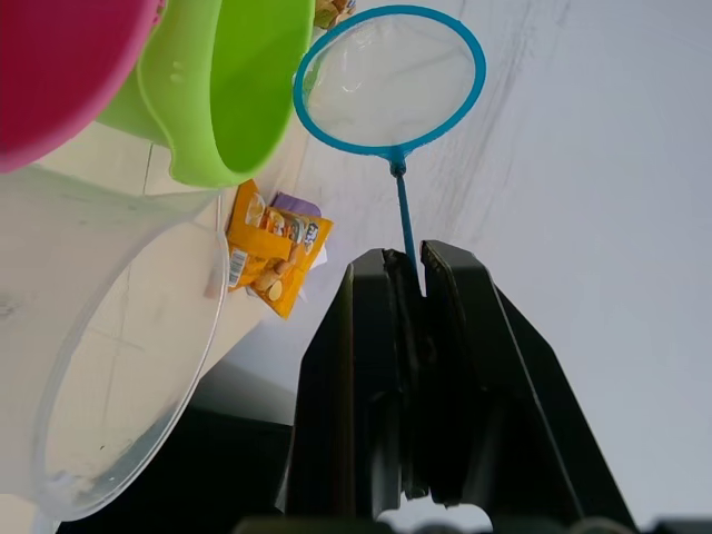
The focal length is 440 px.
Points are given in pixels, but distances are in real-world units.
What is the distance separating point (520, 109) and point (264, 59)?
49.3 cm

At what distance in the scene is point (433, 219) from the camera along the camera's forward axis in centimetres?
66.9

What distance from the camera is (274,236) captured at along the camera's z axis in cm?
46.3

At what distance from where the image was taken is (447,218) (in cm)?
66.6

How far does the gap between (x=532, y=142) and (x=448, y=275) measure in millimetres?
620

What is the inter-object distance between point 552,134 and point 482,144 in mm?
96

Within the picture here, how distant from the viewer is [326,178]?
68.5 cm

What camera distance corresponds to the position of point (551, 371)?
0.063 meters

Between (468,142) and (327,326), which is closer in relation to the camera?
(327,326)

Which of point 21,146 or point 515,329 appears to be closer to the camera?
point 515,329

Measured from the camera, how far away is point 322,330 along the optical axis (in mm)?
69

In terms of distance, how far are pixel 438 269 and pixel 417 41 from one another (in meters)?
0.140

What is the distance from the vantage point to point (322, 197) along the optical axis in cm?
68.6

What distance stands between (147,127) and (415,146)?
10.2 cm

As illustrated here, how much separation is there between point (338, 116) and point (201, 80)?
0.056 metres

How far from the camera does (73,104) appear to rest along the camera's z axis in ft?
0.361

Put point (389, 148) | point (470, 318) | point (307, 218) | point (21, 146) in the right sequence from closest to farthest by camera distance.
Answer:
point (470, 318), point (21, 146), point (389, 148), point (307, 218)

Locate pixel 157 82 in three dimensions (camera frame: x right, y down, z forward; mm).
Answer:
(-64, -58, 139)

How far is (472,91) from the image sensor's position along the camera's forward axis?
0.179 metres

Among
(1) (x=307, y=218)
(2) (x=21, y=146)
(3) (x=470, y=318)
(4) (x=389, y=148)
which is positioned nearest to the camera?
(3) (x=470, y=318)

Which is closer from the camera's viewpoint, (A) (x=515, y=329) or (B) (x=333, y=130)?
(A) (x=515, y=329)

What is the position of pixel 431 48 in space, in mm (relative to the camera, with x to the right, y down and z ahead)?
(31, -89, 179)

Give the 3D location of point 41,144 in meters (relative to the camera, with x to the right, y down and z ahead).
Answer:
(-0.077, -0.029, 0.105)
